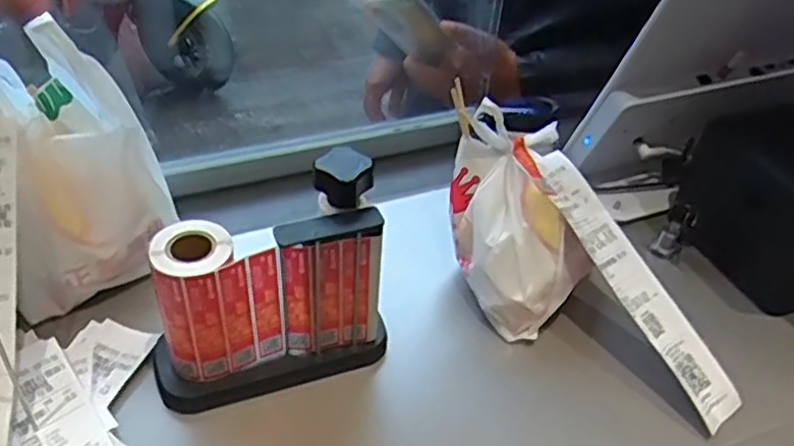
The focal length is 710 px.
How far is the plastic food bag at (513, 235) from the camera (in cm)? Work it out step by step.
Edge pixels: (485, 99), (533, 339)
Real size ≈ 21.2 cm
Apparent size = √((533 − 485)² + (339 − 99)²) = 245 px
Depth = focal length × real size / apparent size = 710 × 21.2 / 245 = 61.4 cm
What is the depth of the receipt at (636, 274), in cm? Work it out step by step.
Edge pixels: (516, 140), (719, 428)
Real size ≈ 29.4 cm
Apparent size = √((719 − 516)² + (428 − 140)²) = 352 px
Depth = focal length × real size / apparent size = 710 × 29.4 / 352 = 59.3 cm
